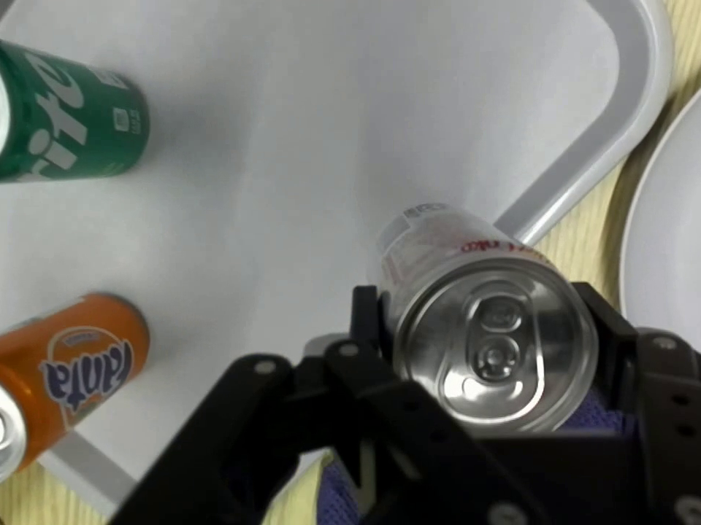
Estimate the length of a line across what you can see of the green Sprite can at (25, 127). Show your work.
Actual span ≈ 5.1 cm
Edge pixels: (25, 48), (25, 181)
Span in pixels = 181 − 48 = 133 px
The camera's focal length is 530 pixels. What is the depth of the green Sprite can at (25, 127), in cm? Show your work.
Distance from the camera = focal length × actual span ÷ span in pixels = 530 × 5.1 ÷ 133 = 20.3 cm
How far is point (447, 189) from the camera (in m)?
0.285
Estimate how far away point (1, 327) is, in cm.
31.9
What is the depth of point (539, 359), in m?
0.144
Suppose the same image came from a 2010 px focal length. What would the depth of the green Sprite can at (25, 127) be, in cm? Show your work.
Distance from the camera = focal length × actual span ÷ span in pixels = 2010 × 5.1 ÷ 133 = 77.1 cm
